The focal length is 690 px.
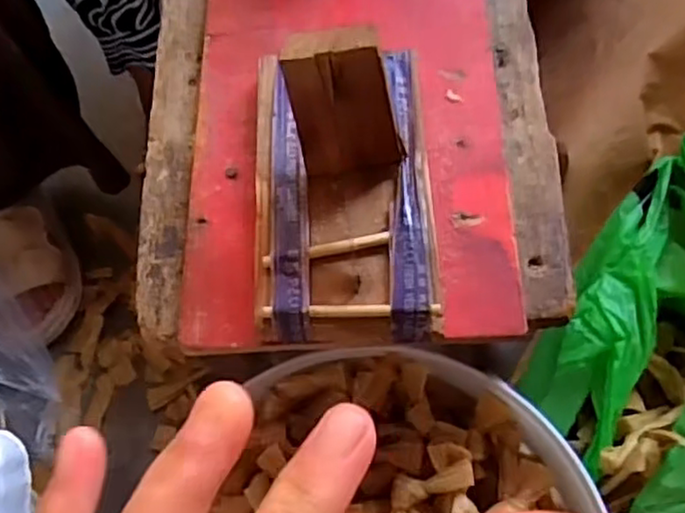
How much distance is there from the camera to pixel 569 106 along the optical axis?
2.109ft

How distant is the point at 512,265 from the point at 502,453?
0.167 meters

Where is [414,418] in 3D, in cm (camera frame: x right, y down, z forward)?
(4.9, 11.0, 46.8)

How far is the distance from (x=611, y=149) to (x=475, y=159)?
306mm

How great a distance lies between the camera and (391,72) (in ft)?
1.207

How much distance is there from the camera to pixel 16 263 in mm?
756

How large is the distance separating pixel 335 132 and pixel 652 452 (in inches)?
13.67

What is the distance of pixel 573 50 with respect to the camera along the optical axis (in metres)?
0.688

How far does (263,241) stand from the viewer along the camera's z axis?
0.334 metres

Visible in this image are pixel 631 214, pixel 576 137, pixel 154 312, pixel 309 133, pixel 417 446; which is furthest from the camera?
pixel 576 137

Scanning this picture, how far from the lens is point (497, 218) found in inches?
13.78

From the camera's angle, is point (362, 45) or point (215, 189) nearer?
point (362, 45)

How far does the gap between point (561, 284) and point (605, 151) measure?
0.313 metres

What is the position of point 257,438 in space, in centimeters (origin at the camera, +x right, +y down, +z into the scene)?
(-5.5, 11.8, 44.7)

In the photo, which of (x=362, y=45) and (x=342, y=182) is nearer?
(x=362, y=45)

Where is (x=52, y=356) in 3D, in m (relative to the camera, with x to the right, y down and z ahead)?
(-0.326, 0.113, 0.772)

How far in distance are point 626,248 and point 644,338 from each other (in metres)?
0.070

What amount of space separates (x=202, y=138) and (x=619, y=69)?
1.382 feet

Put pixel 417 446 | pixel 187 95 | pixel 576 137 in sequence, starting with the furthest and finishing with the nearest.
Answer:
pixel 576 137 > pixel 417 446 > pixel 187 95

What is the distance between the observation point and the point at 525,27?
0.408 meters

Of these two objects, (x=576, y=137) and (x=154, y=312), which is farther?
(x=576, y=137)

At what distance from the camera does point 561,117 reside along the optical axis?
2.103 ft

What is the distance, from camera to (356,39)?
0.953 ft
